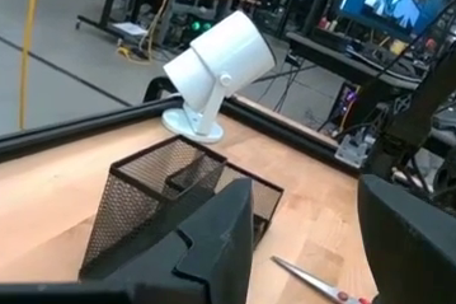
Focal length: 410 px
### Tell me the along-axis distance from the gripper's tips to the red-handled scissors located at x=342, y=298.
21.7cm

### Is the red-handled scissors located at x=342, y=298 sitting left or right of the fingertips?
Right

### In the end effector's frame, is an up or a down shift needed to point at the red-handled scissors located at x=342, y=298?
Down

